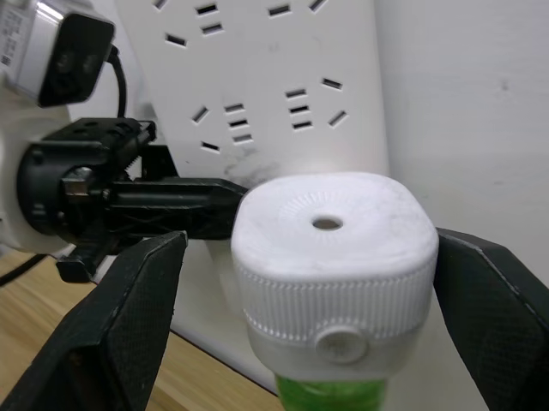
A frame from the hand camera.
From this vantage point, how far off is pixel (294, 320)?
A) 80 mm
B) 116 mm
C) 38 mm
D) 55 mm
A
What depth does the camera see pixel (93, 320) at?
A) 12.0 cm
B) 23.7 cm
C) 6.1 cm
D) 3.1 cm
C
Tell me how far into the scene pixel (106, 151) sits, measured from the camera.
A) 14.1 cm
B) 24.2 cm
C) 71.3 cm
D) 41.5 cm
A
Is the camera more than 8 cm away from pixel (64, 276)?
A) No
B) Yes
B
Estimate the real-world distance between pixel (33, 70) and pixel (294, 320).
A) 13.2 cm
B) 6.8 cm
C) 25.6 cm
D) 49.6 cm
A
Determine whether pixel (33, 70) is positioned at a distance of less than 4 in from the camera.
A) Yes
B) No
B
